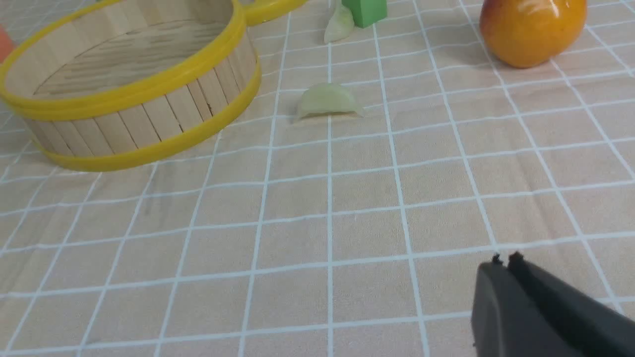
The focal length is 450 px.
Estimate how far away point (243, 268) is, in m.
0.286
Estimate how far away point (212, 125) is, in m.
0.395
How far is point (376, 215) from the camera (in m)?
0.299
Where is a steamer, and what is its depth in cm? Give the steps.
Position in the image: (129, 89)
Edges: (18, 114), (252, 42)
Span in pixels = √((252 − 18)² + (114 − 42)²) = 245 px
Physical span ≈ 20.4 cm
Distance from the camera = focal length × physical span / span in pixels = 450 × 20.4 / 245 = 37.5 cm
